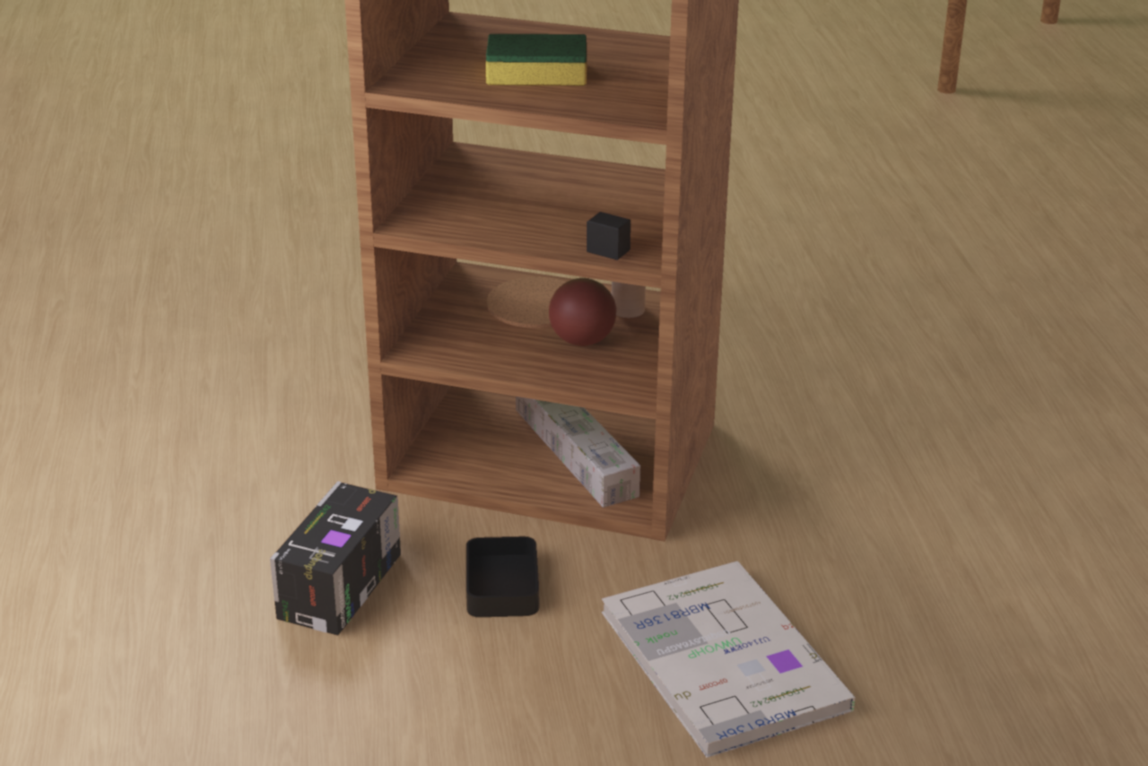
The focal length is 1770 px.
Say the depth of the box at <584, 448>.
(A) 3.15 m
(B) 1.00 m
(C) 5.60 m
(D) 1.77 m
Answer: D
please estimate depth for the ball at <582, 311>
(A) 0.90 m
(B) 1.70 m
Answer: B
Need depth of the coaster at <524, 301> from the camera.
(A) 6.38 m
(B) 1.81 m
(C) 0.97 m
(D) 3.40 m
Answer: B
